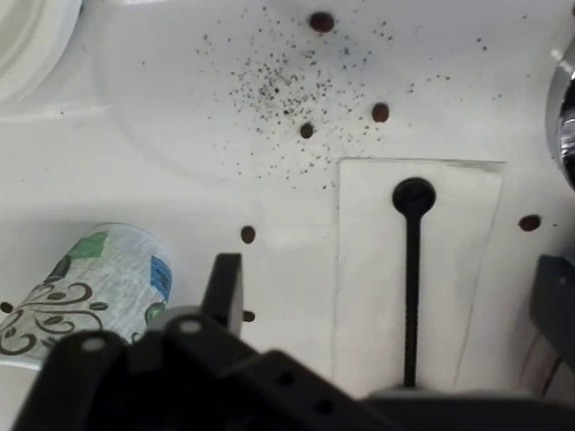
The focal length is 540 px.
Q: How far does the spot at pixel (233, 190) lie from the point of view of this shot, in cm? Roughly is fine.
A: 29 cm.
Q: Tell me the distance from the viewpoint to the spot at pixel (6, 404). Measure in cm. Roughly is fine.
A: 26 cm.
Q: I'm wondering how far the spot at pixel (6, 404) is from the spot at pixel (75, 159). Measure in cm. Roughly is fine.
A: 13 cm.
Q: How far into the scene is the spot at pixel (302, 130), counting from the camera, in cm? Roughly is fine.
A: 26 cm.
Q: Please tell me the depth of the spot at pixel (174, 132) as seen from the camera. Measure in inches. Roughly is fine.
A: 11 in.
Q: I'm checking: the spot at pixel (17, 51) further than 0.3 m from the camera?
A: No.
